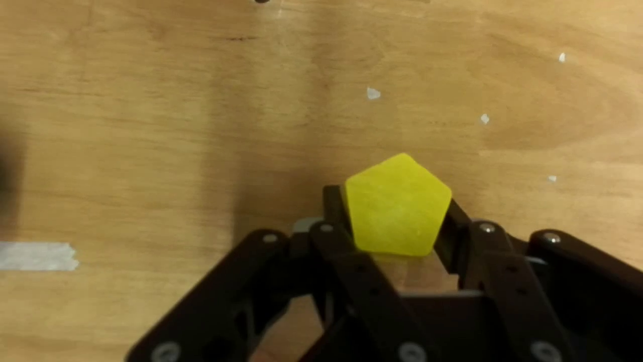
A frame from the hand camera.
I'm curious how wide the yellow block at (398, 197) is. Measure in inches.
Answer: Around 1.5 in across.
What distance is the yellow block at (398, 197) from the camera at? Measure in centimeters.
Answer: Its depth is about 14.2 cm.
